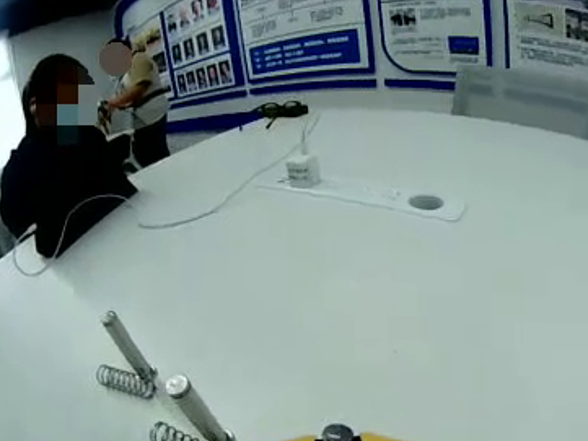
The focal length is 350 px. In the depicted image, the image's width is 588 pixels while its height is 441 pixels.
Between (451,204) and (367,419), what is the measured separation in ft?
0.92

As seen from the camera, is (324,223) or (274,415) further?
(324,223)

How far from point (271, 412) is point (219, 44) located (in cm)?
321.5

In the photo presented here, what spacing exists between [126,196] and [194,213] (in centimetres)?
24.4

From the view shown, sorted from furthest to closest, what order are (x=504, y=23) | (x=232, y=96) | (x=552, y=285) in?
(x=232, y=96), (x=504, y=23), (x=552, y=285)

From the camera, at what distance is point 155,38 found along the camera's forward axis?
3292 millimetres

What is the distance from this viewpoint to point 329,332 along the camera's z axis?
0.22 m

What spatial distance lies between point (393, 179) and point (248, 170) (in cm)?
25.5

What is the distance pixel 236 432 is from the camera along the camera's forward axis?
0.16 m

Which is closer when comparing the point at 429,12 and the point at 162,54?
the point at 429,12

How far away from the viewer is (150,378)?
209 millimetres

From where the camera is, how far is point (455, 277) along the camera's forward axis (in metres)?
0.25

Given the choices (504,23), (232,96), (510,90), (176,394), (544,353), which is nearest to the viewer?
(176,394)

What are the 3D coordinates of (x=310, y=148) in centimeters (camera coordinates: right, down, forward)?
(2.9, -13.8, 64.6)

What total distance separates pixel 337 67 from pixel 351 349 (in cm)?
235.4

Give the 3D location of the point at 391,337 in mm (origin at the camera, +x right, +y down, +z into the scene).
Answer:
(63, 76, 208)

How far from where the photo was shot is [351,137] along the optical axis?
27.02 inches

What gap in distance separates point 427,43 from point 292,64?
3.459 feet

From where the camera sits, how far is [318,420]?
0.16m

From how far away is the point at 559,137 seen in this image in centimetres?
62.2

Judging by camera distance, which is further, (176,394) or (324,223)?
(324,223)

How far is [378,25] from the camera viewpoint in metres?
1.89

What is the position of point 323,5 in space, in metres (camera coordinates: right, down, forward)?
(0.145, -1.512, 2.046)
